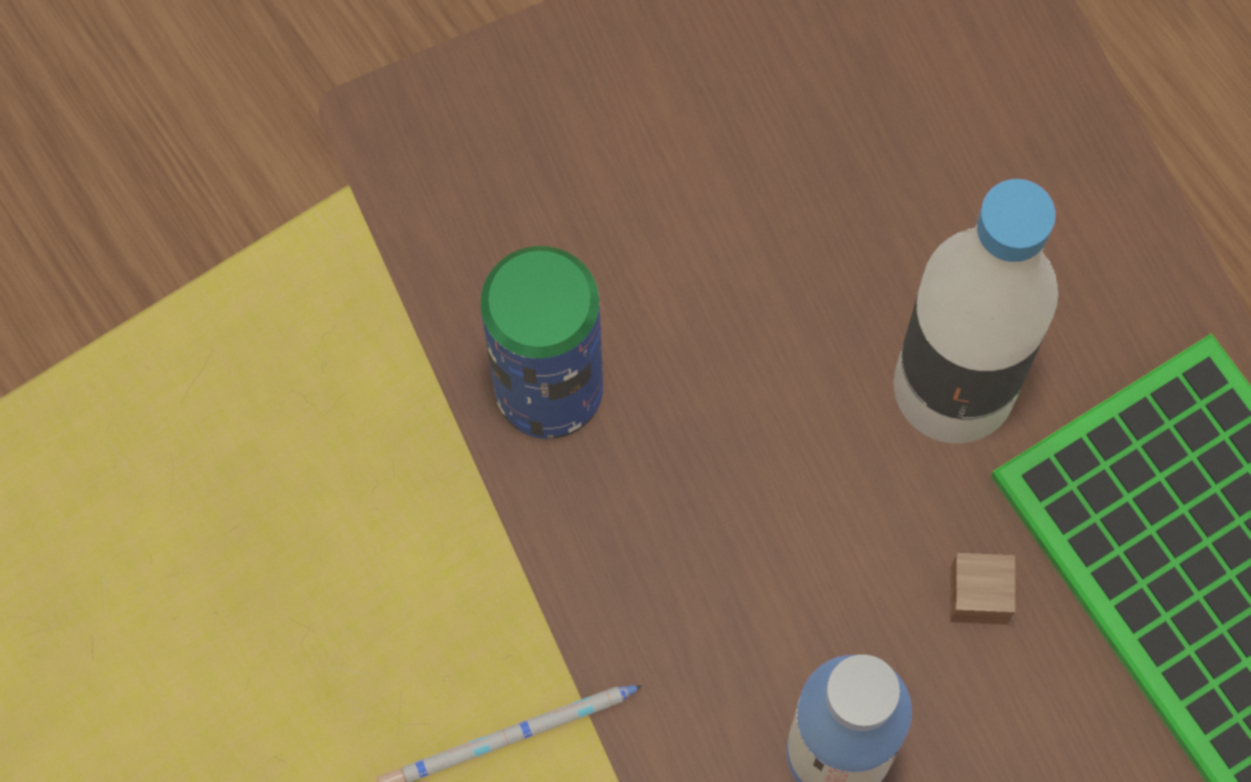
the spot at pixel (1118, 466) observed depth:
4.2 feet
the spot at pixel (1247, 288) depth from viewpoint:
6.5 feet
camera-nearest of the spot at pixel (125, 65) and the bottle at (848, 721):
the bottle at (848, 721)
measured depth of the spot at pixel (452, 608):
4.2 feet
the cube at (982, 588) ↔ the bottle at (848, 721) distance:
0.5 feet
